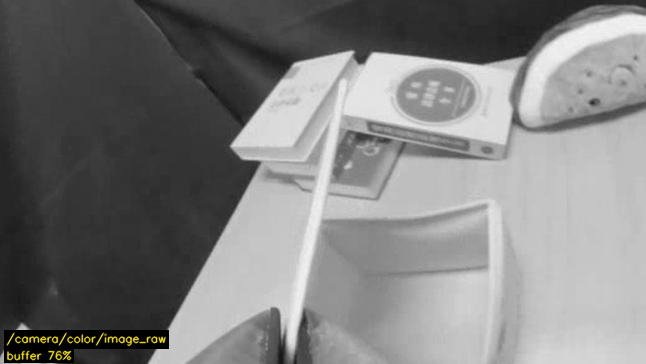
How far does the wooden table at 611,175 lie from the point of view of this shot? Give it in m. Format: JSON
{"answer_m": 0.426}
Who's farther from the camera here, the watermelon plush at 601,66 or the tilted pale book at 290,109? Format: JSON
{"answer": "tilted pale book"}
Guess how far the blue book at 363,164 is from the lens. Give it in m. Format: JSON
{"answer_m": 0.654}
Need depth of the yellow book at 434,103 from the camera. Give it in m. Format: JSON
{"answer_m": 0.593}
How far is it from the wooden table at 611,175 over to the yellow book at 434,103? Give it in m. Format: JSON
{"answer_m": 0.301}
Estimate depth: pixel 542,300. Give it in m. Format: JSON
{"answer_m": 0.383}
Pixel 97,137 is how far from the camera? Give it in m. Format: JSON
{"answer_m": 0.889}
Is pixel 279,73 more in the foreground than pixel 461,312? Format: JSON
{"answer": false}
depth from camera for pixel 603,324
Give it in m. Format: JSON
{"answer_m": 0.318}
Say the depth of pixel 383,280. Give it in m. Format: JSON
{"answer_m": 0.488}
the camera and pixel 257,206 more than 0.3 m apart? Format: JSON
{"answer": true}
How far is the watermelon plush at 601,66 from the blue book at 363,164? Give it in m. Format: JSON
{"answer_m": 0.415}
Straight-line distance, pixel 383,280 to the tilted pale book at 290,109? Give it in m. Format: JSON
{"answer_m": 0.393}
